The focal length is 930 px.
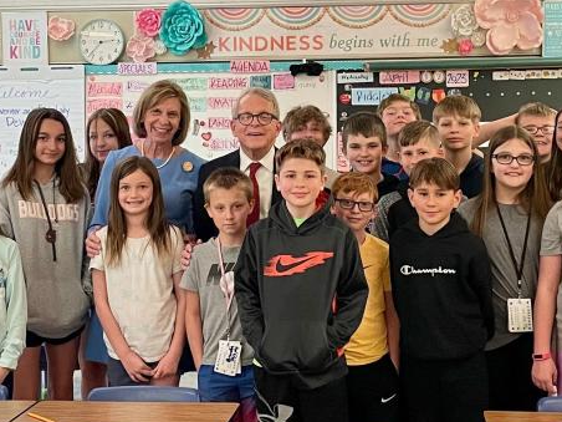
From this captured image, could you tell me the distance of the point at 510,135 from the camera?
3433mm

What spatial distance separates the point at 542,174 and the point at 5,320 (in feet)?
6.87

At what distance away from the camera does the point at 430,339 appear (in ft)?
10.6

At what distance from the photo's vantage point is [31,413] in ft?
9.14

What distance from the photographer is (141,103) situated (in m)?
3.93

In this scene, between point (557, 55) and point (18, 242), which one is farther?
point (557, 55)

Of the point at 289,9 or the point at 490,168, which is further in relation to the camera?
the point at 289,9

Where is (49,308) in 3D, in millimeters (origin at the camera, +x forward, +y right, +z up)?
(3780, -938, -393)

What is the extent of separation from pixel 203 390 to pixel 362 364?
0.59 meters

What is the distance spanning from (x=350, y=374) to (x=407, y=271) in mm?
445

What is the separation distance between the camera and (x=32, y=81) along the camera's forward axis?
21.7ft

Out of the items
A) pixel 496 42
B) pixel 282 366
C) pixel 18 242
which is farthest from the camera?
pixel 496 42

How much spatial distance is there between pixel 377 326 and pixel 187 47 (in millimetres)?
3546

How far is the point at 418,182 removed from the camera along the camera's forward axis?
328 cm

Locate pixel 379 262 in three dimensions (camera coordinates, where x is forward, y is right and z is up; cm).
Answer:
(340, 36, -19)

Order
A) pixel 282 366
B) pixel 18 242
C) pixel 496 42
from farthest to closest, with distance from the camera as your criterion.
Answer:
pixel 496 42, pixel 18 242, pixel 282 366

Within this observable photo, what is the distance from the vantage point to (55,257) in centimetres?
380

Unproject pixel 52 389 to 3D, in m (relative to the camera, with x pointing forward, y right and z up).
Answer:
(3.95, -0.97, -0.75)

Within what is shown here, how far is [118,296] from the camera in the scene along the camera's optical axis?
3544 mm

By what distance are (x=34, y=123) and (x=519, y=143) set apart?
6.26 feet

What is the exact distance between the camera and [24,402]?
2.91 m

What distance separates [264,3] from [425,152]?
3.17 m
